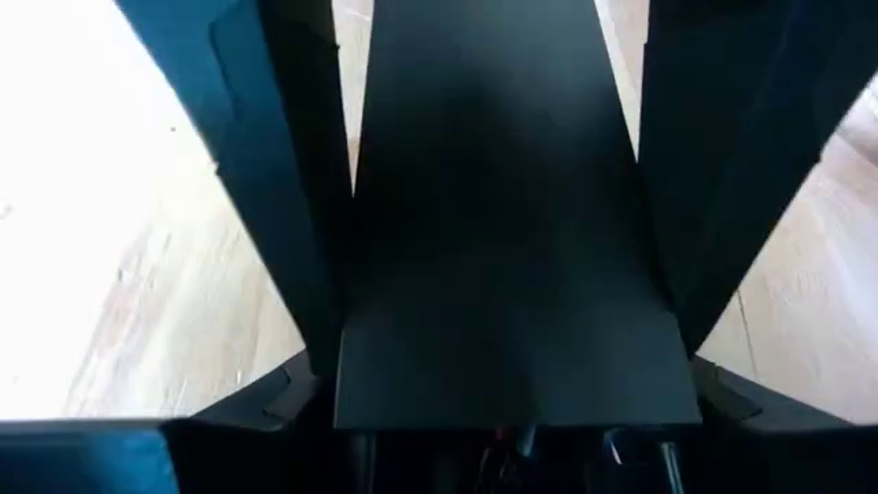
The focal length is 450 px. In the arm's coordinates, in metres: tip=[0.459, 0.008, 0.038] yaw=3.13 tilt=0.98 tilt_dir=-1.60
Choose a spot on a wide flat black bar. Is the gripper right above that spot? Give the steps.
Wide flat black bar: at (501, 247)
Going straight down, the gripper lands at: (483, 328)
Gap right in the picture ~ -0.001 m
Gap up in the picture ~ -0.004 m
Picture right, in the arm's axes = (cos(yaw), sin(yaw)) = (cos(3.13), sin(3.13)) = (-1.000, 0.012)
Picture up, in the arm's axes = (-sin(yaw), cos(yaw)) = (-0.012, -1.000)
Move = gap right * picture right + gap up * picture up = -0.001 * (-1.000, 0.012) + (-0.004) * (-0.012, -1.000) = (0.001, 0.004) m
Target = tip + move = (0.459, 0.008) + (0.001, 0.004) = (0.460, 0.012) m
Length of the move = sqrt(0.001**2 + 0.004**2) = 0.004 m
Lined up (within 0.02 m)? 0.004 < 0.02, so yes
